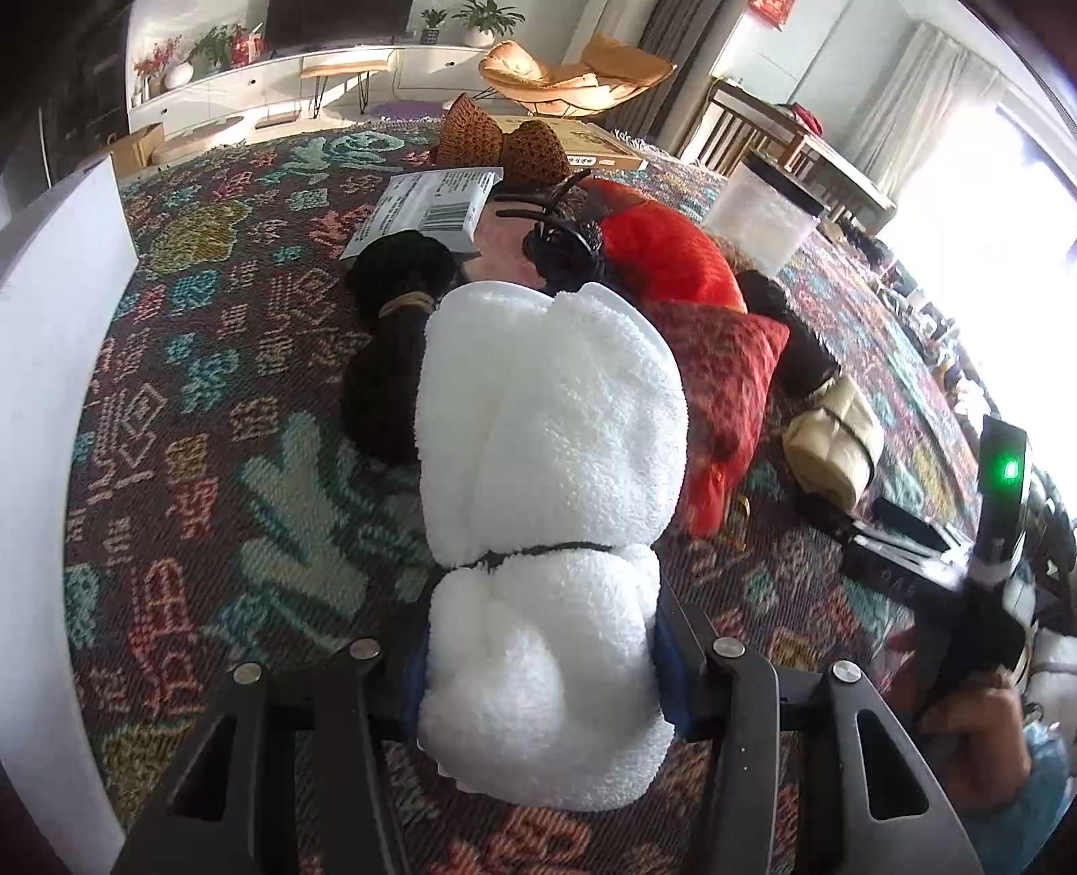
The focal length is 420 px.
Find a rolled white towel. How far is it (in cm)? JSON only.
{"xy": [549, 437], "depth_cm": 9.1}
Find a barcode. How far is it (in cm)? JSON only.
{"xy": [444, 217], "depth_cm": 20.1}
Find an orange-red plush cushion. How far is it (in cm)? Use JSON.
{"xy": [664, 252], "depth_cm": 22.9}
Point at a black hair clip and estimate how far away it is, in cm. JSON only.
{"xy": [566, 235], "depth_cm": 16.8}
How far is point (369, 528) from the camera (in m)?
0.15
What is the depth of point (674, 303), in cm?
20.2
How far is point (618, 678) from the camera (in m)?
0.08
